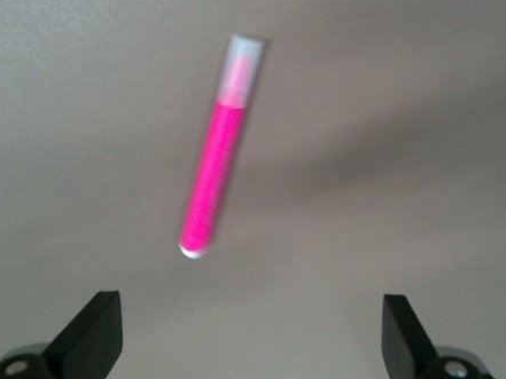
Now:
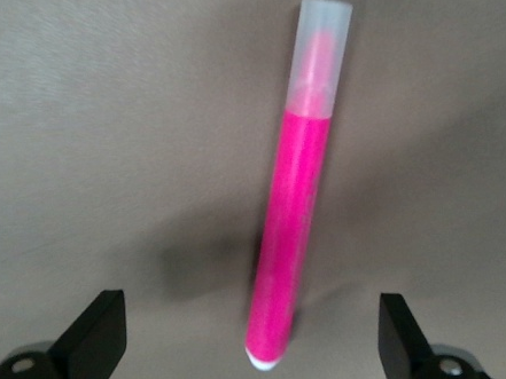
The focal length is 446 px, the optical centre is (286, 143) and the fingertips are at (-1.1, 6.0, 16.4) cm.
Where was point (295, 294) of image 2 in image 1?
[214, 210]
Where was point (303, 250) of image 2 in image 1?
[220, 185]
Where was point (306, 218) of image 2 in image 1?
[225, 166]
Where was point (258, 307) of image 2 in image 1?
[191, 209]
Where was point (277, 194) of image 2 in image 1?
[207, 149]
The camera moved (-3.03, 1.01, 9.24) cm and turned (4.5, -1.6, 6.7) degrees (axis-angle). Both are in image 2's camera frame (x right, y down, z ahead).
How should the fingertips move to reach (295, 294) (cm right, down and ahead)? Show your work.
Match in image 1: (214, 210)
Lens distortion: small
With the camera's turn undone = (214, 210) rotated by (-4.5, 1.6, -6.7) degrees = (236, 253)
Shift in x = 236 − 295 = -59 px
Pixels from centre = 236 − 286 = -50 px
Depth = (focal length × move right − pixels from centre × move ahead) ÷ shift = (446 × (-3.03) − (-50) × 9.24) ÷ (-59) = (-1351.38 − (-462)) ÷ (-59) = -889.38 ÷ (-59) = 15.1 cm
Right of the camera = (x − centre x) × depth ÷ focal length = (295 − 286) × 15.1 ÷ 446 = 0.3 cm
Down from the camera = (y − centre y) × depth ÷ focal length = (294 − 143) × 15.1 ÷ 446 = 5.1 cm
From the fingertips = (right, down, depth) − fingertips = (0.3, 5.1, 15.1) − (-1.1, 6.0, 16.4) = (1.4, -0.9, -1.3) cm
Would the fingertips close on that exact spot? yes
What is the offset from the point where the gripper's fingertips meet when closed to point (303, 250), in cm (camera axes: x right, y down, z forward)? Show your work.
Match in image 1: (220, 185)
Lens distortion: small
With the camera's turn undone = (220, 185) rotated by (-4.5, 1.6, -6.7) degrees = (239, 227)
Shift in x = 239 − 303 = -64 px
Pixels from centre = 239 − 286 = -47 px
Depth = (focal length × move right − pixels from centre × move ahead) ÷ shift = (446 × (-3.03) − (-47) × 9.24) ÷ (-64) = (-1351.38 − (-434.28)) ÷ (-64) = -917.1 ÷ (-64) = 14.3 cm
Right of the camera = (x − centre x) × depth ÷ focal length = (303 − 286) × 14.3 ÷ 446 = 0.5 cm
Down from the camera = (y − centre y) × depth ÷ focal length = (250 − 143) × 14.3 ÷ 446 = 3.4 cm
From the fingertips = (right, down, depth) − fingertips = (0.5, 3.4, 14.3) − (-1.1, 6.0, 16.4) = (1.6, -2.6, -2.1) cm
Would the fingertips close on that exact spot? no
